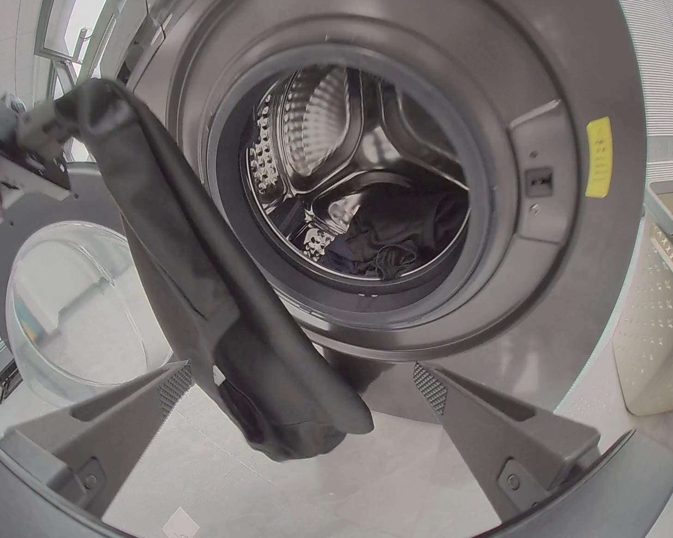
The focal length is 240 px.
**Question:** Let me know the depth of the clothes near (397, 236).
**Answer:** 0.337 m

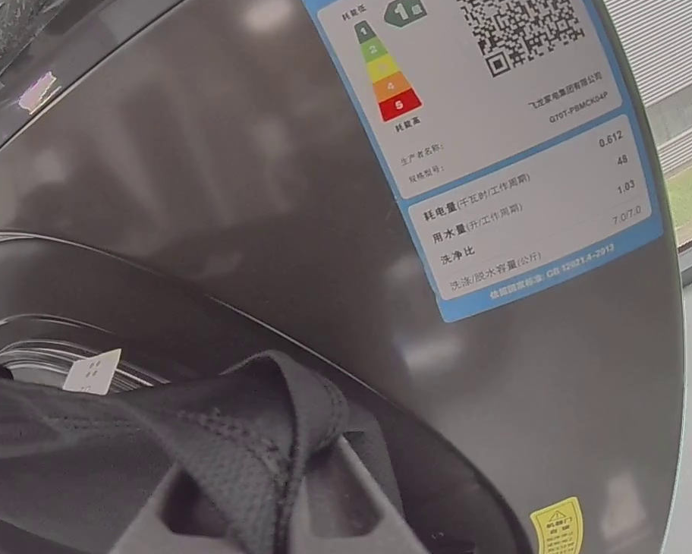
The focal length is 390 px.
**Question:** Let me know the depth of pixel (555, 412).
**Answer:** 0.126 m

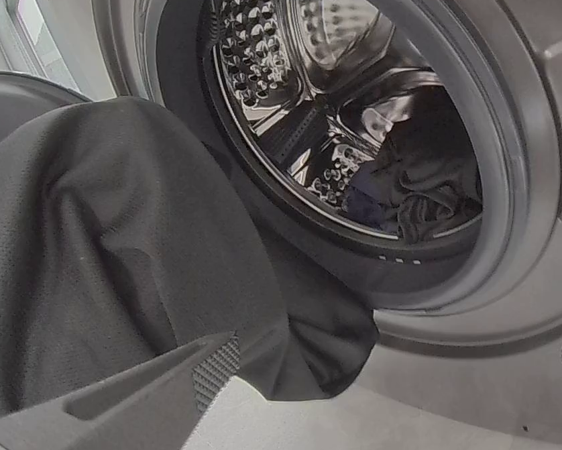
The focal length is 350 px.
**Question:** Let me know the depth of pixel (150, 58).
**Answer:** 0.267 m

